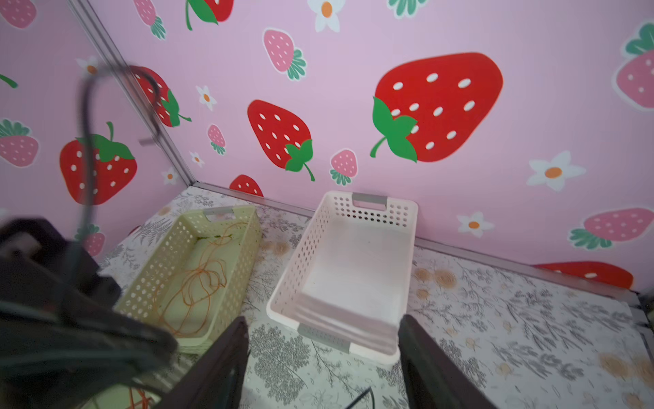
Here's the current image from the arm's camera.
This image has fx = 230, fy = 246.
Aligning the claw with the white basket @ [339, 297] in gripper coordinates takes 35 millimeters to the right and 271 millimeters down.
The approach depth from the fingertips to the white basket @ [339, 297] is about 254 millimeters.
